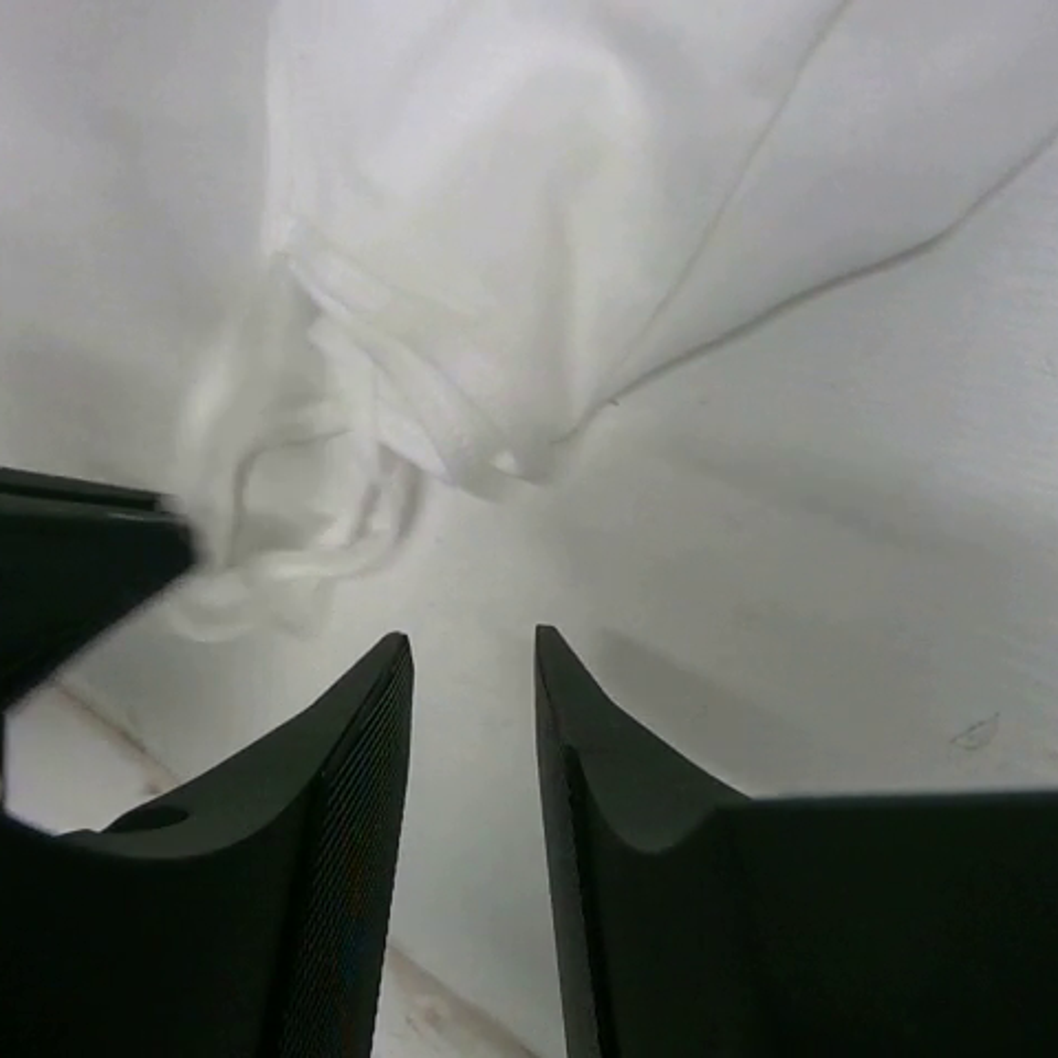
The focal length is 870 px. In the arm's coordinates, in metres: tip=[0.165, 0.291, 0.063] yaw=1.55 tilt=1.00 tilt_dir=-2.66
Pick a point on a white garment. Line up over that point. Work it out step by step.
White garment: pixel (536, 199)
Spot straight below the gripper: (599, 619)
Offset right in the picture ≈ -0.011 m
Offset up in the picture ≈ 0.090 m
Picture right, in the arm's axes = (cos(yaw), sin(yaw)) = (cos(1.55), sin(1.55)) = (0.021, 1.000)
Picture up, in the arm's axes = (-sin(yaw), cos(yaw)) = (-1.000, 0.021)
Move = offset right · picture right + offset up · picture up = -0.011 · (0.021, 1.000) + 0.090 · (-1.000, 0.021) = (-0.090, -0.009) m
Goal = tip + move = (0.165, 0.291) + (-0.090, -0.009) = (0.075, 0.282) m
Distance to move = √((-0.090)² + (-0.009)²) = 0.090 m
Lined up before moving (within 0.02 m)? 0.090 ≥ 0.02, so no
